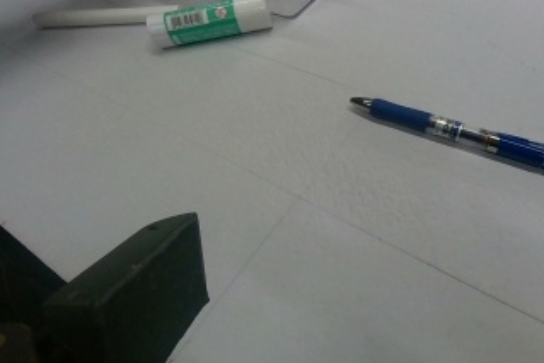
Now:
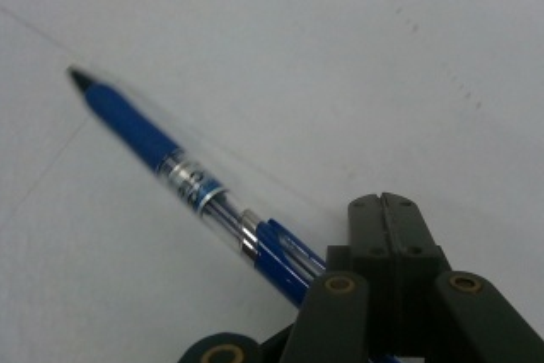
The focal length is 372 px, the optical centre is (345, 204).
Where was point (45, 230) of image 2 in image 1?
[353, 162]
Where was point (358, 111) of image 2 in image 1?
[514, 103]
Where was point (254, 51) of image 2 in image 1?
[451, 82]
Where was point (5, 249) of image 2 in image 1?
[332, 172]
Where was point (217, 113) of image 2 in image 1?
[438, 107]
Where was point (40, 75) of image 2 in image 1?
[334, 97]
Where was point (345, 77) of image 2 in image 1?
[503, 90]
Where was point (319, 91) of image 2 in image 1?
[491, 96]
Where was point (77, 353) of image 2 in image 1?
[386, 215]
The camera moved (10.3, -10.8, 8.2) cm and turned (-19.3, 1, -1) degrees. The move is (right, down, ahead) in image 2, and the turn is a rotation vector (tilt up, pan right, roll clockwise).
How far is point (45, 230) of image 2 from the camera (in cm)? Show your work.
Same point in image 1: (353, 162)
Lens distortion: small
Corrected for the turn = (353, 162) rotated by (19.3, -1, 1) degrees = (349, 25)
Shift in x = 349 - 45 = 304 px
Pixels from centre = 349 - 345 = 4 px
Depth = (focal length * move right - pixels from centre * move ahead) / shift = (372 * 10.3 - 4 * 8.2) / 304 = (3831.6 - 32.8) / 304 = 3798.8 / 304 = 12.5 cm
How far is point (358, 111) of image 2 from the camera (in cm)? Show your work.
Same point in image 1: (514, 103)
Lens distortion: small
Corrected for the turn = (514, 103) rotated by (19.3, -1, 1) degrees = (537, -46)
Shift in x = 537 - 358 = 179 px
Pixels from centre = 537 - 345 = 192 px
Depth = (focal length * move right - pixels from centre * move ahead) / shift = (372 * 10.3 - 192 * 8.2) / 179 = (3831.6 - 1574.4) / 179 = 2257.2 / 179 = 12.6 cm
